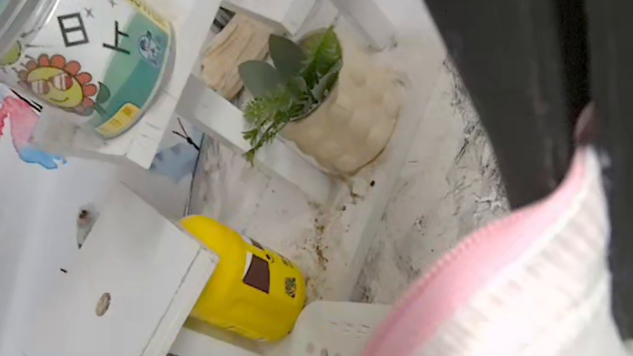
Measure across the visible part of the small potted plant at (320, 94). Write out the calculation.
Physical size ≈ 11.8 cm
Endpoints: (316, 31), (326, 172)
Apparent size = √((326 − 316)² + (172 − 31)²) = 141 px
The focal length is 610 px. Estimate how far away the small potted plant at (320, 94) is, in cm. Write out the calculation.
Depth = focal length × physical size / apparent size = 610 × 11.8 / 141 = 51.0 cm
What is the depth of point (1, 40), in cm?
30.9
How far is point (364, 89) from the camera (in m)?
0.518
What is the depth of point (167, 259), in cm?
42.4
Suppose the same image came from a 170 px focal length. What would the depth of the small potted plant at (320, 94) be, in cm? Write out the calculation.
Depth = focal length × physical size / apparent size = 170 × 11.8 / 141 = 14.2 cm
